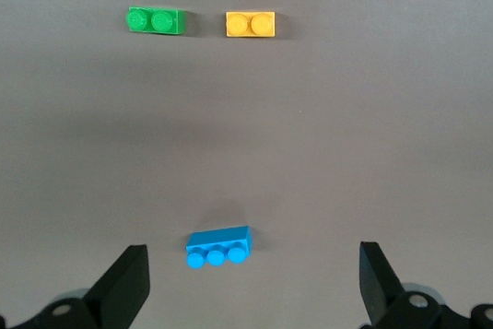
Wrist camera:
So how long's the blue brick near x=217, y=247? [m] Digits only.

0.100

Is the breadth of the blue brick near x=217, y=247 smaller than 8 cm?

Yes

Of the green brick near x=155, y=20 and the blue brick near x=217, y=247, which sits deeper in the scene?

blue brick

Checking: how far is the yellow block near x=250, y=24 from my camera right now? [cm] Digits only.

45.9

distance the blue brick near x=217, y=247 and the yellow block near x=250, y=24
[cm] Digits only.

33.3

